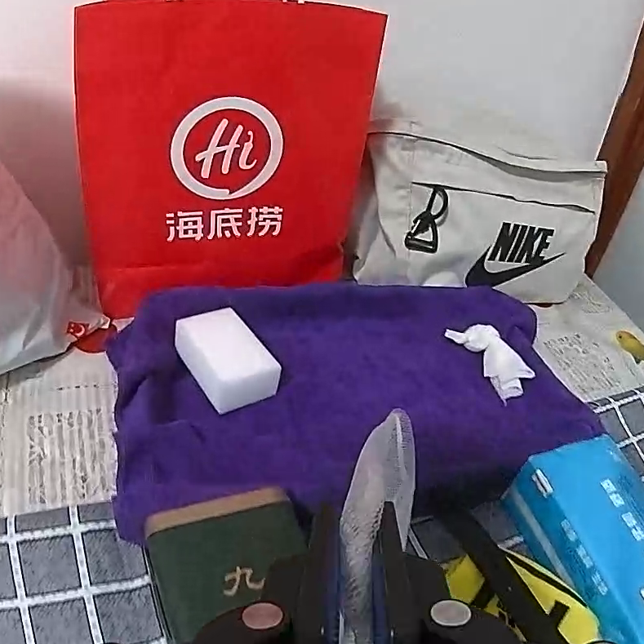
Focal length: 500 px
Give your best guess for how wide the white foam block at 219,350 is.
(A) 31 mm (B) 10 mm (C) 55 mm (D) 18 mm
(C)
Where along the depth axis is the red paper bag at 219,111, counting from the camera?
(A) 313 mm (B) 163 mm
(A)
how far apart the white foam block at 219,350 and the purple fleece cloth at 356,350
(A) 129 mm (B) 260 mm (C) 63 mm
(A)
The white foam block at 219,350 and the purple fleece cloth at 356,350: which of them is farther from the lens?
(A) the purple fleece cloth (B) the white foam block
(A)
